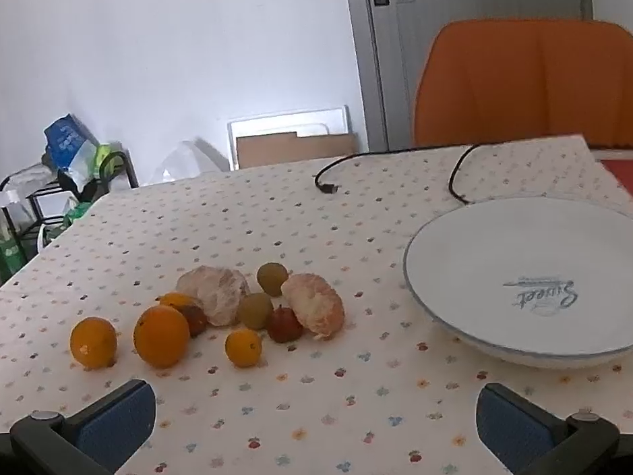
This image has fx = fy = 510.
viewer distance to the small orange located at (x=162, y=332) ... 13.2 in
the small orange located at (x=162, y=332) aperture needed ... 1.5 in
